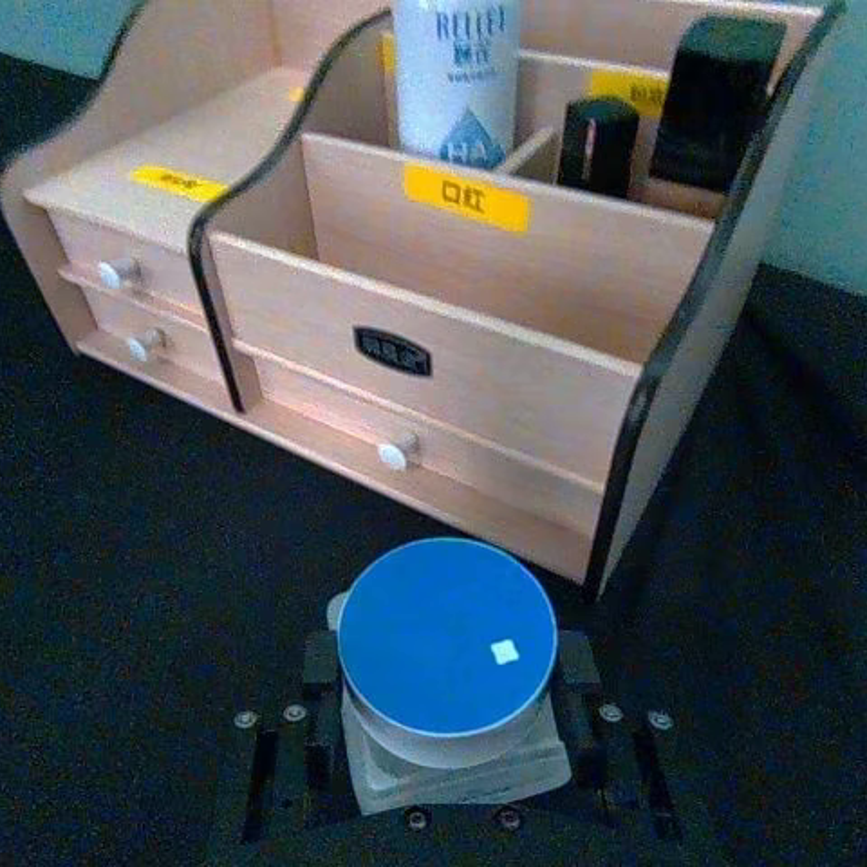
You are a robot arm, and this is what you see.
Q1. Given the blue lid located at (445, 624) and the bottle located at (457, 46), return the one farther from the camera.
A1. bottle

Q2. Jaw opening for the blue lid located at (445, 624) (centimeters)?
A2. 4.4

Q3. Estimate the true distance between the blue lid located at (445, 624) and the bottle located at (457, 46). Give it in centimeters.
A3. 18.8

